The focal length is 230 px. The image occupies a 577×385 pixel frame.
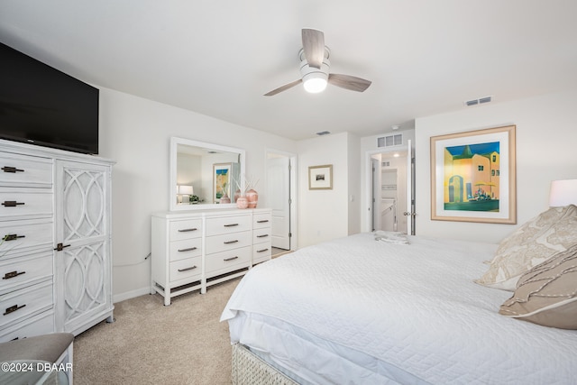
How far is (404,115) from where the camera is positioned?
341 cm

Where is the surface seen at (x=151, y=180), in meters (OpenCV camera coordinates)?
(-1.75, -0.15, 2.91)

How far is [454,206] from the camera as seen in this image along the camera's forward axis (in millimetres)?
3223

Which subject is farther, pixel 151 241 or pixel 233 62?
pixel 151 241

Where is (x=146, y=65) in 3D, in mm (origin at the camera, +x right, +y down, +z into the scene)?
(-1302, -1166, 2088)

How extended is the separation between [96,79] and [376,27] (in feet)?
8.91

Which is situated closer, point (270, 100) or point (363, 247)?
point (363, 247)

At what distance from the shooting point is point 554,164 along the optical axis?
2.64m

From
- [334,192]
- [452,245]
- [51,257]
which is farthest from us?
[334,192]

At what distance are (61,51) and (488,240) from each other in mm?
5017

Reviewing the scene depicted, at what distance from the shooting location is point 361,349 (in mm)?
1001

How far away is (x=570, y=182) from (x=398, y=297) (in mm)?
2345

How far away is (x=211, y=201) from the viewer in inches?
138

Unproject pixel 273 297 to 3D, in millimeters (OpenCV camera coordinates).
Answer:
(-87, 610, 1327)

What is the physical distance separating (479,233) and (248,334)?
10.9 ft

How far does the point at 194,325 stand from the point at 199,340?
25cm

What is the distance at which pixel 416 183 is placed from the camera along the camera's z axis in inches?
140

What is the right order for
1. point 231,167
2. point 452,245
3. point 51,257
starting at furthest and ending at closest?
point 231,167 > point 452,245 > point 51,257

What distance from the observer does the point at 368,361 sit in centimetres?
99

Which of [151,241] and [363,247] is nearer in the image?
[363,247]

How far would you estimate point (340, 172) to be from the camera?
443 cm

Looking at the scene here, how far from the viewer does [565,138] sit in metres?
2.59

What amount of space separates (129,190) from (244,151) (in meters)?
1.83
